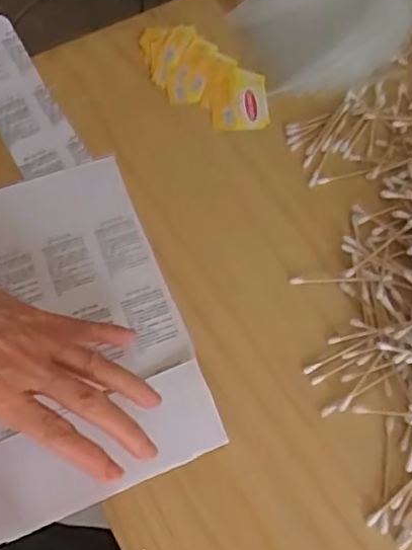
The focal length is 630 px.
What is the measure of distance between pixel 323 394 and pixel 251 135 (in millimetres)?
209

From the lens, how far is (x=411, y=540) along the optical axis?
399 mm

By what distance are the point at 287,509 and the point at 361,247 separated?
18.8cm

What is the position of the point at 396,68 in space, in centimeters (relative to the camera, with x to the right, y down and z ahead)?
(15.9, -17.3, 53.0)

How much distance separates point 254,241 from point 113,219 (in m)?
0.106

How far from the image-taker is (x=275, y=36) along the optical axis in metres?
0.530

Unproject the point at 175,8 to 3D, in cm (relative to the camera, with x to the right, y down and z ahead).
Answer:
(-2.7, -23.5, 54.8)

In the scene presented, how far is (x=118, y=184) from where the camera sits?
0.485 m

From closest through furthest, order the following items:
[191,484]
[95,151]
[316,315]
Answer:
[191,484]
[316,315]
[95,151]

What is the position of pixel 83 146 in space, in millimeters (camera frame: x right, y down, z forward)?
(-97, -102, 495)

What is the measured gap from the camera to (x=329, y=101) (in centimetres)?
51.5

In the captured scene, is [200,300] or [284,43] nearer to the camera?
[200,300]

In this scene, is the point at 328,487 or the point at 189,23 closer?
the point at 328,487

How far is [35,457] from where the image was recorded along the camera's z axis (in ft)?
1.282

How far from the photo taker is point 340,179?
0.494 meters

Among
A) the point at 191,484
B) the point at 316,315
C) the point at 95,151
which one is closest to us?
the point at 191,484

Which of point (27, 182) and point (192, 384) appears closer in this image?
point (192, 384)

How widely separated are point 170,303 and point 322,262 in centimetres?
11.5

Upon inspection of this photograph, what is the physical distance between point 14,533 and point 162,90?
1.125ft

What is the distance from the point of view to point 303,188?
49.0cm

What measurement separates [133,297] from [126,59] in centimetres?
20.9

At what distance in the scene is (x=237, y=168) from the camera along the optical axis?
19.50 inches

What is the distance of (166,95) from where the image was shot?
0.512m
